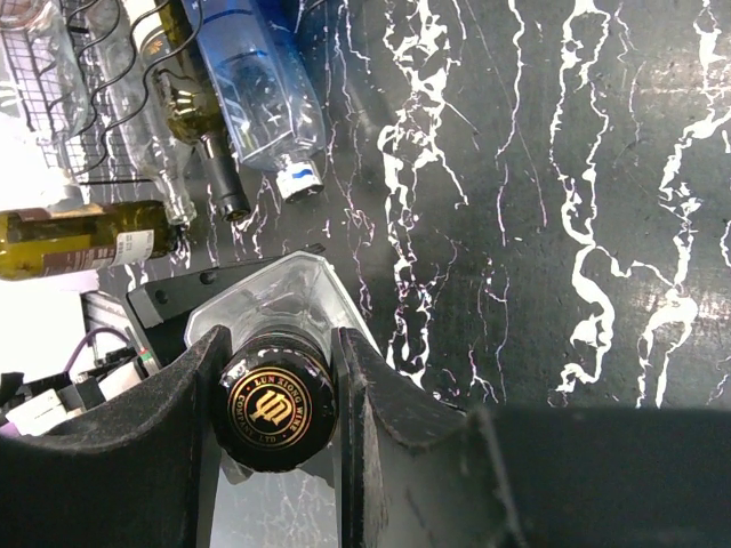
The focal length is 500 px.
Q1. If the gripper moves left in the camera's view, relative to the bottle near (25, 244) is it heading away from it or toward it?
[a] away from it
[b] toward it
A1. [b] toward it

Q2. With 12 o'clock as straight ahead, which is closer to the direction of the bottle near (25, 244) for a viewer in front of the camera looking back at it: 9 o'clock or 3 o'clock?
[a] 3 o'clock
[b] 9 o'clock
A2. [a] 3 o'clock

